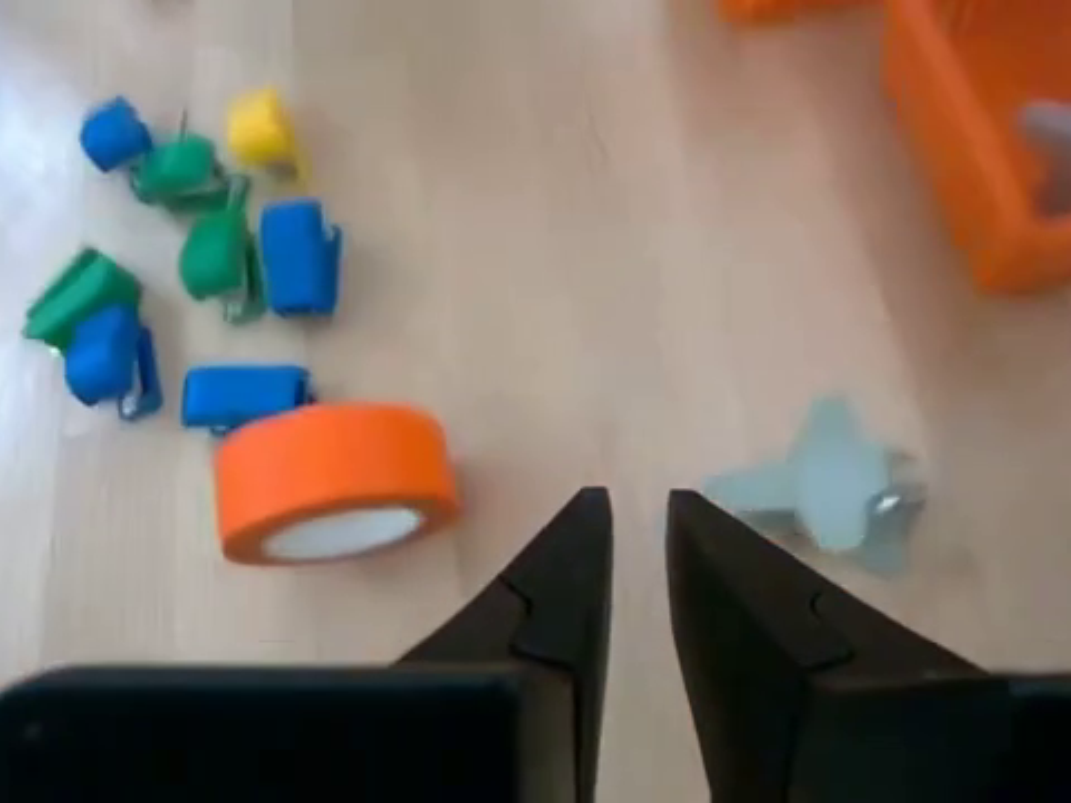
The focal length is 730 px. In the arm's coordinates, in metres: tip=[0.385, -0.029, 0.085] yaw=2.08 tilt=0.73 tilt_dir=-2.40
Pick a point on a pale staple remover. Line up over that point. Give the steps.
Pale staple remover: at (826, 482)
Where the gripper would land: (687, 588)
Error right in the image: about 0.038 m
Error up in the image: about 0.023 m
Image right, in the arm's axes = (cos(yaw), sin(yaw)) = (cos(2.08), sin(2.08)) = (-0.487, 0.873)
Image up, in the arm's axes = (-sin(yaw), cos(yaw)) = (-0.873, -0.487)
Move = error right * image right + error up * image up = 0.038 * (-0.487, 0.873) + 0.023 * (-0.873, -0.487) = (-0.039, 0.022) m
Goal = tip + move = (0.385, -0.029) + (-0.039, 0.022) = (0.346, -0.007) m
Distance to move = sqrt((-0.039)^2 + 0.022^2) = 0.045 m
Lined up before the move (within 0.02 m)? 0.045 >= 0.02, so no
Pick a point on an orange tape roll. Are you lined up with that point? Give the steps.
Orange tape roll: at (331, 482)
Where the gripper would land: (687, 588)
Error right in the image: about -0.076 m
Error up in the image: about 0.018 m
Image right, in the arm's axes = (cos(yaw), sin(yaw)) = (cos(2.08), sin(2.08)) = (-0.487, 0.873)
Image up, in the arm's axes = (-sin(yaw), cos(yaw)) = (-0.873, -0.487)
Move = error right * image right + error up * image up = -0.076 * (-0.487, 0.873) + 0.018 * (-0.873, -0.487) = (0.021, -0.075) m
Goal = tip + move = (0.385, -0.029) + (0.021, -0.075) = (0.406, -0.104) m
Distance to move = sqrt(0.021^2 + (-0.075)^2) = 0.078 m
Lined up (within 0.02 m)? 0.078 >= 0.02, so no
